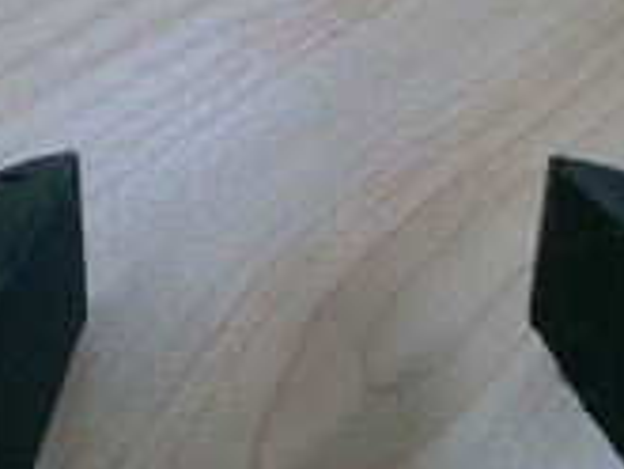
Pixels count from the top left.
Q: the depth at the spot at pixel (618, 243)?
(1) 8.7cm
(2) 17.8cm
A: 1
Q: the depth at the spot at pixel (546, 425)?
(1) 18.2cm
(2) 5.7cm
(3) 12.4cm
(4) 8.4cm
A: 3
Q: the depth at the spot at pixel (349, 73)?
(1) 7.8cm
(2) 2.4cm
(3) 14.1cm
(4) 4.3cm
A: 3
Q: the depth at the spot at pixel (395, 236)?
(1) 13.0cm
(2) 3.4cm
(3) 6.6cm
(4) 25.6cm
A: 1
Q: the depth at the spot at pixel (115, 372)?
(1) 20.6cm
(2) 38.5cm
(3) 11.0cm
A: 3
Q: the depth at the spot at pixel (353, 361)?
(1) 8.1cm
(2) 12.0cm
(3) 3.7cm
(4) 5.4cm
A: 2
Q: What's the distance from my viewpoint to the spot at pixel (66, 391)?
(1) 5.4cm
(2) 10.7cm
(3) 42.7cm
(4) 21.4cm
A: 2
